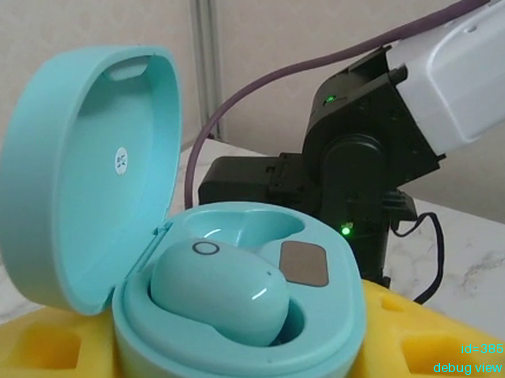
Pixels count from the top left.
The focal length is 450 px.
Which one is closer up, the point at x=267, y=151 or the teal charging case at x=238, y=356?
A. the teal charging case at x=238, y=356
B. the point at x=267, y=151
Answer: A. the teal charging case at x=238, y=356
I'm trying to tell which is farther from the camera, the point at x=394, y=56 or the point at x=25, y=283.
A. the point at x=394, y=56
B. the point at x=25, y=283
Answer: A. the point at x=394, y=56
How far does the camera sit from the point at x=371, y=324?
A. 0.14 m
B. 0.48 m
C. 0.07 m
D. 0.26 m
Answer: C. 0.07 m
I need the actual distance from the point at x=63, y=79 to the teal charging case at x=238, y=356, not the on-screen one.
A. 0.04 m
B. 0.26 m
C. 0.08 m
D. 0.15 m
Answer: A. 0.04 m
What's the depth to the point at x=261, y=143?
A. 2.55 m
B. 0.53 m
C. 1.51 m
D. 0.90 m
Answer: D. 0.90 m
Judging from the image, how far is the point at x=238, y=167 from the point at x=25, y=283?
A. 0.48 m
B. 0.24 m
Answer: B. 0.24 m
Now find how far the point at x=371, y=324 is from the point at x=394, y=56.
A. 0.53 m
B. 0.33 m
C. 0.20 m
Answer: C. 0.20 m
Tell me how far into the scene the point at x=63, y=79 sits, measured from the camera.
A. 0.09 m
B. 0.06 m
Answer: B. 0.06 m
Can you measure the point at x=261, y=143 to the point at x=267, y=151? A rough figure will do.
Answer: 0.02 m
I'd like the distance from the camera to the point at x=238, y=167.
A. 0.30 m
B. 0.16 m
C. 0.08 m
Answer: A. 0.30 m
